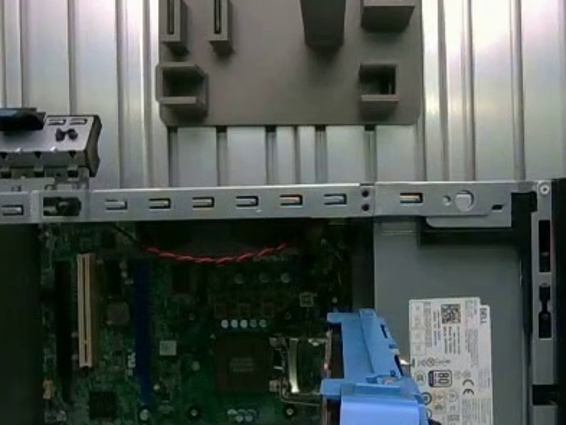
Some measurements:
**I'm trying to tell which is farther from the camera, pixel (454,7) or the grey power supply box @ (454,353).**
pixel (454,7)

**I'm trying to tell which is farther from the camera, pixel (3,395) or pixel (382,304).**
pixel (3,395)

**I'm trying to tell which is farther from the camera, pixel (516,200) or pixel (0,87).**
pixel (0,87)

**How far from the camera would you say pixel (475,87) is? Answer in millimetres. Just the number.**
447

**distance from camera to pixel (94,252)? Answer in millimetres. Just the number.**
452

